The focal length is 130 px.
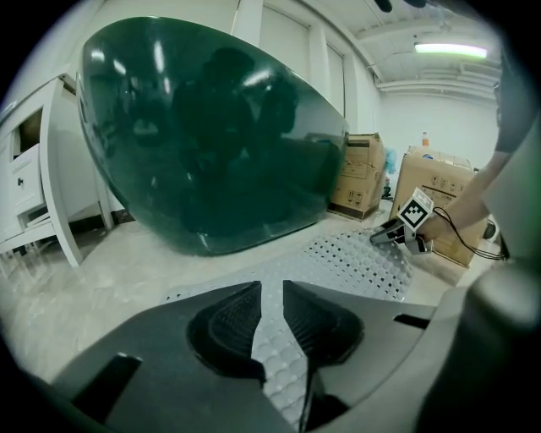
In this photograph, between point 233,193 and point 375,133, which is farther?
point 375,133

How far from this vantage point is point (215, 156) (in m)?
0.240

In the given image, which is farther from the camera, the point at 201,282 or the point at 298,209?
the point at 298,209

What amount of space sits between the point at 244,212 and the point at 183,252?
0.933 feet

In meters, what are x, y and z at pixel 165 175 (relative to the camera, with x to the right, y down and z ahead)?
(-0.213, -0.086, 0.211)

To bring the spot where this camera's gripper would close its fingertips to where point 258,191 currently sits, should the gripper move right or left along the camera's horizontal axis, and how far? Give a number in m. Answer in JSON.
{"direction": "left", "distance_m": 0.040}

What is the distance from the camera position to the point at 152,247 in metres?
0.408

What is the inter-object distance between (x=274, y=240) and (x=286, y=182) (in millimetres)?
246

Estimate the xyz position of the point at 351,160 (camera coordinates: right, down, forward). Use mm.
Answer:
(512, -362, 683)

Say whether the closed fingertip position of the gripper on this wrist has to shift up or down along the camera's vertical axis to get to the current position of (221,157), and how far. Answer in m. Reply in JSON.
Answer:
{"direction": "up", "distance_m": 0.182}

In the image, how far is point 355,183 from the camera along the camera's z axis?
0.705m

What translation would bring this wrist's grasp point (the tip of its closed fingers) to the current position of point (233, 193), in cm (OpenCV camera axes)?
(-9.8, -11.5, 20.0)

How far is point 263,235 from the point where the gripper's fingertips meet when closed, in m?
0.347

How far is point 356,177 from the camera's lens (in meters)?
0.690

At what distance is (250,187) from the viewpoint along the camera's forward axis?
0.329 m

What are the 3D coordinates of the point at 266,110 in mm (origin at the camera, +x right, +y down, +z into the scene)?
(-7, -250, 245)

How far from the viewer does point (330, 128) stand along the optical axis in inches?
16.04

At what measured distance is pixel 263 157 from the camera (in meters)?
0.306

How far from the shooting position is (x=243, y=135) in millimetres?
249

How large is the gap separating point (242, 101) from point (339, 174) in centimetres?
61.4

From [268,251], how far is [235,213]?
197mm

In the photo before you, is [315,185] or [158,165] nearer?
[158,165]

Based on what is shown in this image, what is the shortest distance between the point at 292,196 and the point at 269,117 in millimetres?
263

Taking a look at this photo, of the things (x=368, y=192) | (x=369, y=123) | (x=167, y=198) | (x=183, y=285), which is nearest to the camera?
(x=167, y=198)

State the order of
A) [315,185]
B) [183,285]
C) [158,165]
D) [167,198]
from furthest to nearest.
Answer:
[315,185] → [183,285] → [167,198] → [158,165]

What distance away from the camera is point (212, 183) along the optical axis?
10.56 inches

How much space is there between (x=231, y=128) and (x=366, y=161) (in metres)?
0.769
